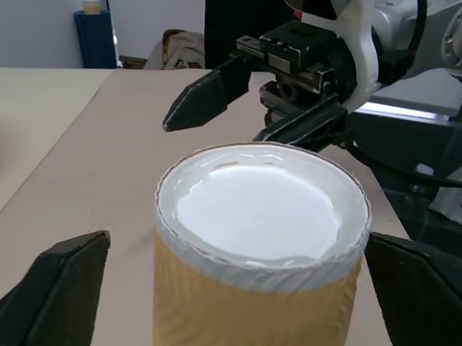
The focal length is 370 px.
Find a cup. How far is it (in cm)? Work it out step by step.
Pixel: (262, 229)
Edge pixels: (153, 287), (354, 293)
Span in the image = sqrt((354 - 153)**2 + (293 - 287)**2) = 201 px
True span ~ 5.9 cm
Distance = focal length * true span / span in the image = 370 * 5.9 / 201 = 10.9 cm
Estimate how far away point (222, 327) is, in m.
0.100
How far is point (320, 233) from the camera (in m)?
0.100
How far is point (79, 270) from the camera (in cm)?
7.9
